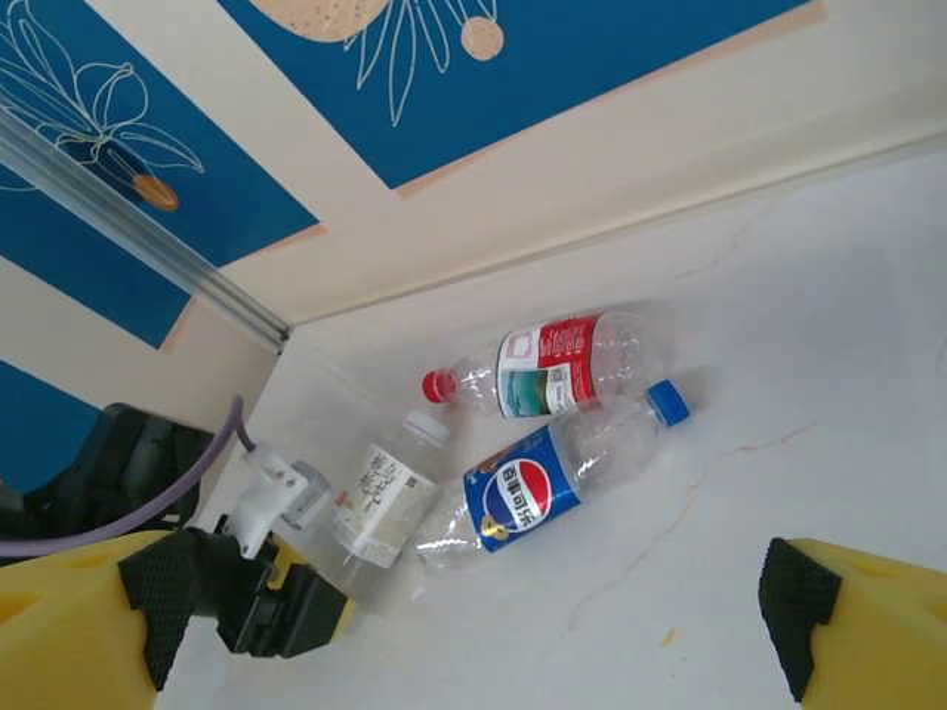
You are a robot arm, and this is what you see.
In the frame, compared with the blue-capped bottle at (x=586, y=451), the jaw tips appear lower.
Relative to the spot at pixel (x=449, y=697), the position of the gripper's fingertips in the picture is higher.
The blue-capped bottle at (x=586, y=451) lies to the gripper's right.
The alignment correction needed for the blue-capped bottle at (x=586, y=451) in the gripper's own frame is 7.7 cm right and 16.9 cm down.
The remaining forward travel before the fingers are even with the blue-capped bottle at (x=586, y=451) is 26.2 cm.
